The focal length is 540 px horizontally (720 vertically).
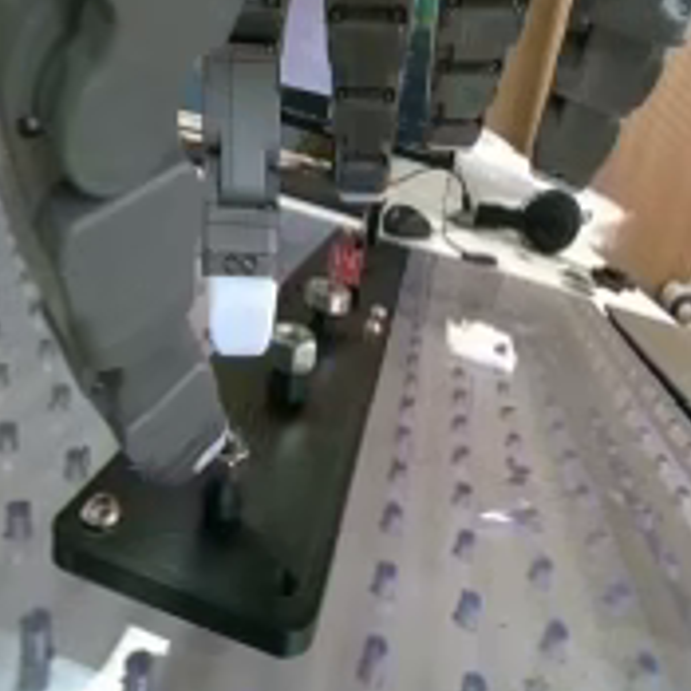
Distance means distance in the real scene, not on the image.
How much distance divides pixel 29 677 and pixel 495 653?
110mm

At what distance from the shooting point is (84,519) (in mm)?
136

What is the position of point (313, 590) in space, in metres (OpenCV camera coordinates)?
(-0.008, 0.046, 0.136)

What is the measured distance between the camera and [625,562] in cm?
18.8

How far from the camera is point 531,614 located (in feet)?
0.52

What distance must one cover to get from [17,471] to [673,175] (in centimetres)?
296.9

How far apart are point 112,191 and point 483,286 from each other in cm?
42.7

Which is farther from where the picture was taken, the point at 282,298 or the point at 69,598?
the point at 282,298

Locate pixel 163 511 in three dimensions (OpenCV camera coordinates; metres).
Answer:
(-0.050, 0.034, 0.147)

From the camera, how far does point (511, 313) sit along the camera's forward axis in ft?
1.36

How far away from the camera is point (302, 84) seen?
118.6 centimetres

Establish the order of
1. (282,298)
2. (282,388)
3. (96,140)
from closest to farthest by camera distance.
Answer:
1. (96,140)
2. (282,388)
3. (282,298)

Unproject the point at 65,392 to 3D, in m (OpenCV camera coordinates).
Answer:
(-0.103, 0.013, 0.198)

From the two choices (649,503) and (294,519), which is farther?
(649,503)

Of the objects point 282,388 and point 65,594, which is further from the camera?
point 282,388

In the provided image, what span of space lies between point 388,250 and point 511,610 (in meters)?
0.32

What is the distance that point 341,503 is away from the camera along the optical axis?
6.65 inches

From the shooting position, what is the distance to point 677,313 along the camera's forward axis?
2.46 m

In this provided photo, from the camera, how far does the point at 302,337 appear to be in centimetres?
21.4

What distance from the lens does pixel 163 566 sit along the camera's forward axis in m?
0.13

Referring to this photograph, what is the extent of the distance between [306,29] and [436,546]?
1.16 m

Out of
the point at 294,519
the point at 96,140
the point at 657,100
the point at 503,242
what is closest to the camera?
the point at 96,140

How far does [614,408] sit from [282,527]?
0.23 metres
